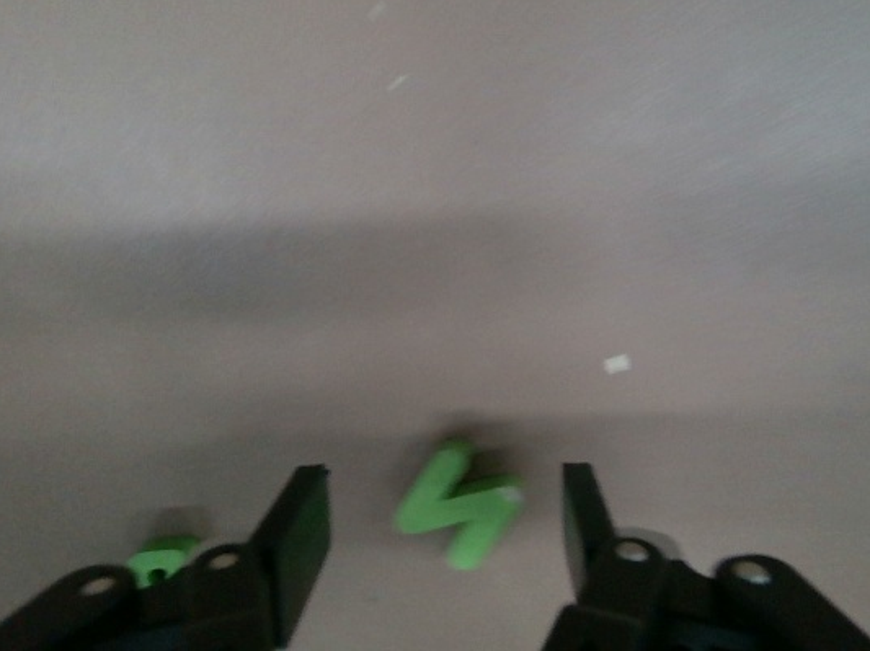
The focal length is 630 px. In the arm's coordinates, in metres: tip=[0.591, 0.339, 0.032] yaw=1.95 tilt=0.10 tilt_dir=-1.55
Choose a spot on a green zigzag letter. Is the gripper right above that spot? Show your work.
Green zigzag letter: pixel (462, 506)
Where the gripper would land: (458, 446)
Error right in the picture ≈ 0.001 m
Error up in the picture ≈ -0.016 m
Picture right, in the arm's axes = (cos(yaw), sin(yaw)) = (cos(1.95), sin(1.95)) = (-0.370, 0.929)
Picture up, in the arm's axes = (-sin(yaw), cos(yaw)) = (-0.929, -0.370)
Move = error right × picture right + error up × picture up = 0.001 × (-0.370, 0.929) + (-0.016) × (-0.929, -0.370) = (0.014, 0.007) m
Goal = tip + move = (0.591, 0.339) + (0.014, 0.007) = (0.605, 0.346) m
Distance to move = √(0.014² + 0.007²) = 0.016 m
Lined up (within 0.02 m)? 0.016 < 0.02, so yes
